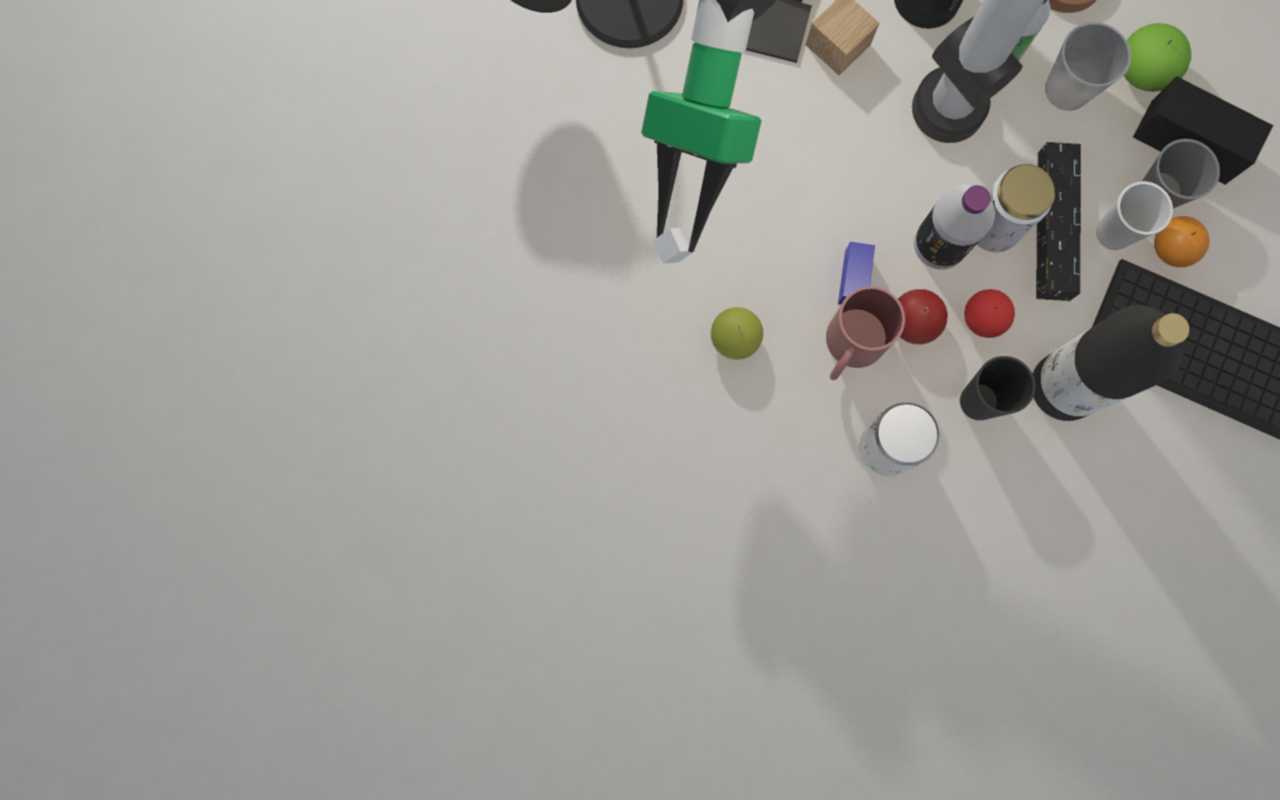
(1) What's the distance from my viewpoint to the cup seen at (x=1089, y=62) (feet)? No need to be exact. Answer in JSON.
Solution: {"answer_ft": 5}
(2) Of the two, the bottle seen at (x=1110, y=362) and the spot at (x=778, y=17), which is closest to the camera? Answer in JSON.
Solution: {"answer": "bottle seen at (x=1110, y=362)"}
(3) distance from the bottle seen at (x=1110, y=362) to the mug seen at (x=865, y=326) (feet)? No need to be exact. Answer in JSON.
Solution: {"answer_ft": 1}
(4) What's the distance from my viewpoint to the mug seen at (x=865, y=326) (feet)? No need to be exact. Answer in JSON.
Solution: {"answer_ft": 5}
